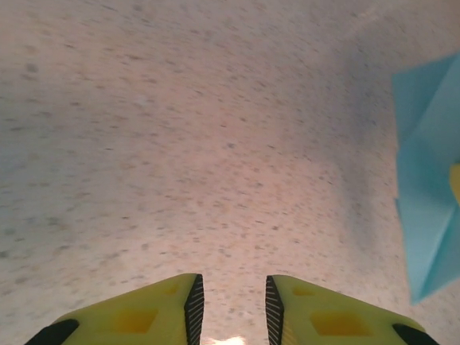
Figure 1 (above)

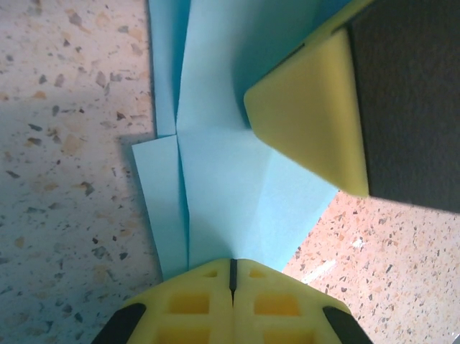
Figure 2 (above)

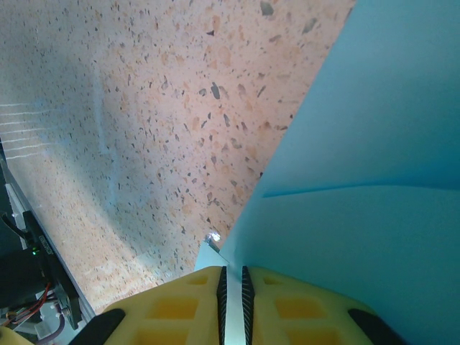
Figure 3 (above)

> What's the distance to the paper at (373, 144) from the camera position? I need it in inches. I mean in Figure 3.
2.2
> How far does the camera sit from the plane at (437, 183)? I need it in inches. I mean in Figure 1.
8.6
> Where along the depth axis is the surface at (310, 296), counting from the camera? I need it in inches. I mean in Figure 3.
2.7
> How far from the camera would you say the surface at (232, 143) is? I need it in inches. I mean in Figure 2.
3.4
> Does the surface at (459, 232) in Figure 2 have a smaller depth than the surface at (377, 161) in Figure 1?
yes
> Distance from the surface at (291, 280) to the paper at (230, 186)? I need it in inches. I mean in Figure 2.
1.3
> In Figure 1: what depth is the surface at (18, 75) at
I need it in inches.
6.9
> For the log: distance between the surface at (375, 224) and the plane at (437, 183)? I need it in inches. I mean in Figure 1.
4.1
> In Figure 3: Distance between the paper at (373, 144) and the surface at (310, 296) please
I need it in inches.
1.5
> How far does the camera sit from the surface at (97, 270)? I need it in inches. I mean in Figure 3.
9.3
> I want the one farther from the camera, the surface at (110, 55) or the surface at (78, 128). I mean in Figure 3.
surface at (78, 128)
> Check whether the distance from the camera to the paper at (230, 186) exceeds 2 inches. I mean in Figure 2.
yes
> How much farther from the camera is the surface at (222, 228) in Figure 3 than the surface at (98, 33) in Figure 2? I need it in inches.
1.2
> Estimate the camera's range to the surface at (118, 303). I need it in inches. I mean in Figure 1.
2.8
